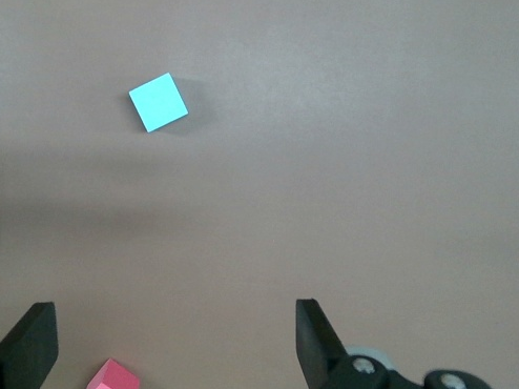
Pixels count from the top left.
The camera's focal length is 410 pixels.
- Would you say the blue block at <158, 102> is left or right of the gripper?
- Left
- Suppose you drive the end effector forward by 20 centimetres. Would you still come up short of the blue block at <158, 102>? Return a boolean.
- True
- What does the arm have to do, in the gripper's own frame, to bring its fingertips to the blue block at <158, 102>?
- Left by 4.5 centimetres; up by 8.8 centimetres; forward by 37.8 centimetres
